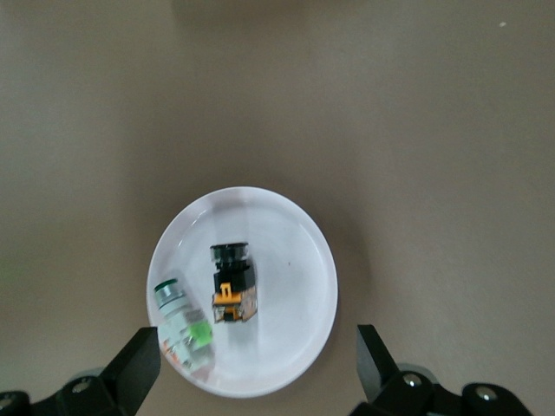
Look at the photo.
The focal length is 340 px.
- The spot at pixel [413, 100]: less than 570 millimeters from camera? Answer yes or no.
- Yes.
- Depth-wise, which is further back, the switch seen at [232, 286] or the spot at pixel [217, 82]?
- The spot at pixel [217, 82] sits farther back.
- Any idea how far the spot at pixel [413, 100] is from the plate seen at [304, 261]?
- Close to 178 millimeters.
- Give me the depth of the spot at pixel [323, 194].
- I'd estimate 313 millimeters.
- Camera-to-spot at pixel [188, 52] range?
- 384 millimeters from the camera.
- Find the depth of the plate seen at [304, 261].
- Close to 302 millimeters.
